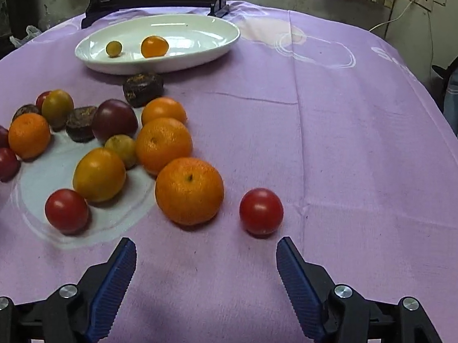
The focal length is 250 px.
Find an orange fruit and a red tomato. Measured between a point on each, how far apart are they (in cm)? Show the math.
Orange fruit: pixel (188, 185), depth ≈ 14.8 cm
Red tomato: pixel (261, 207), depth ≈ 15.0 cm
Offset across the image ≈ 4.6 cm
Depth offset = 15.0 − 14.8 = 0.2 cm
Total distance = √(offset across the image² + depth offset²) = √(4.6² + 0.2²) = 4.6 cm
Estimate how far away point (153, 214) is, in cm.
17.2
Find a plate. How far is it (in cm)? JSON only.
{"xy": [197, 39], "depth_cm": 37.9}
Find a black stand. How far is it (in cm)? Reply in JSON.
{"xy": [102, 4], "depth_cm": 53.3}
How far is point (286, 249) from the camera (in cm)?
10.4
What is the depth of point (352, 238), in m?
0.154
